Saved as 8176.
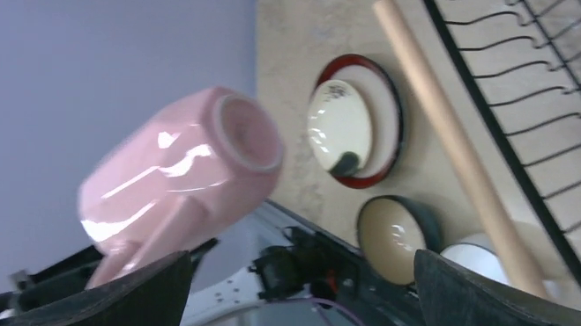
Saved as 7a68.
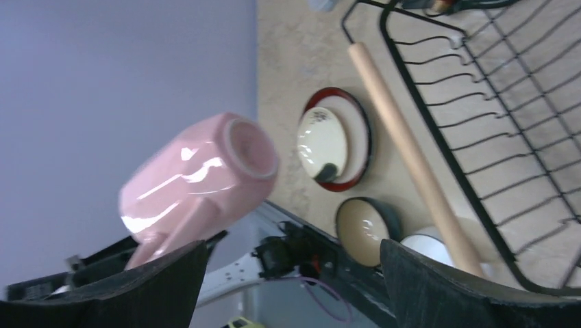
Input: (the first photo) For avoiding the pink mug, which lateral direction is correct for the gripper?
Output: Right.
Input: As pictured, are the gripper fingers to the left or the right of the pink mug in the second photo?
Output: Right.
